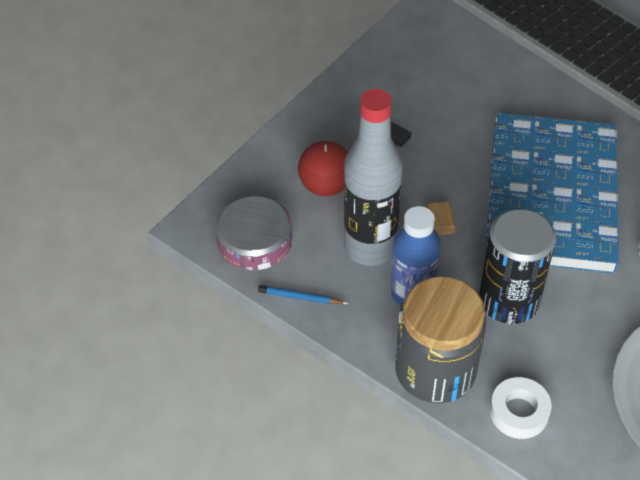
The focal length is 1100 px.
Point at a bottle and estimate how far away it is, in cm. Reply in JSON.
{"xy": [414, 252], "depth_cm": 112.2}
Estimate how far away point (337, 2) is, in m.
2.557
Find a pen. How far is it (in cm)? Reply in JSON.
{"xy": [298, 295], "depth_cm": 120.1}
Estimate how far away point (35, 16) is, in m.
2.541
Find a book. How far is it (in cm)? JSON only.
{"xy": [560, 184], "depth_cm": 127.6}
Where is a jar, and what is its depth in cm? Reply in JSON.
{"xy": [440, 339], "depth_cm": 103.8}
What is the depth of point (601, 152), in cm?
130.6
